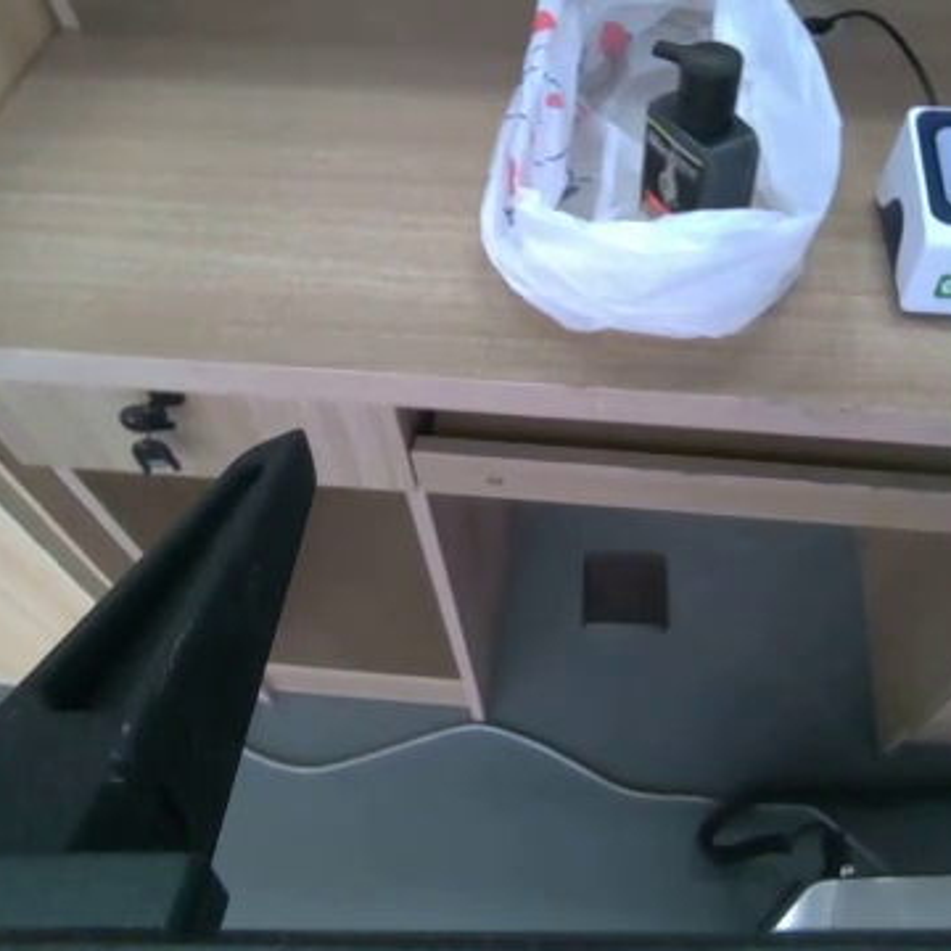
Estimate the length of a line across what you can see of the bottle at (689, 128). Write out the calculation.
Real size ≈ 5.4 cm
Edge pixels: (645, 128), (748, 128)
Size in pixels = 748 - 645 = 103 px
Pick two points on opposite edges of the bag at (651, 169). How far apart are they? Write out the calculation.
Real size ≈ 19.3 cm
Edge pixels: (490, 169), (838, 169)
Size in pixels = 838 - 490 = 348 px
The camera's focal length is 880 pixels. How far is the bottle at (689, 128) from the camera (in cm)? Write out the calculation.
Depth = focal length × real size / size in pixels = 880 × 5.4 / 103 = 46.1 cm
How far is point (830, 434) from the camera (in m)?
0.483
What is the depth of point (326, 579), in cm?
102.9
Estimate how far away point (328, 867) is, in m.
0.972
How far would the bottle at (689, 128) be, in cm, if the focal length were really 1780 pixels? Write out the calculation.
Depth = focal length × real size / size in pixels = 1780 × 5.4 / 103 = 93.3 cm
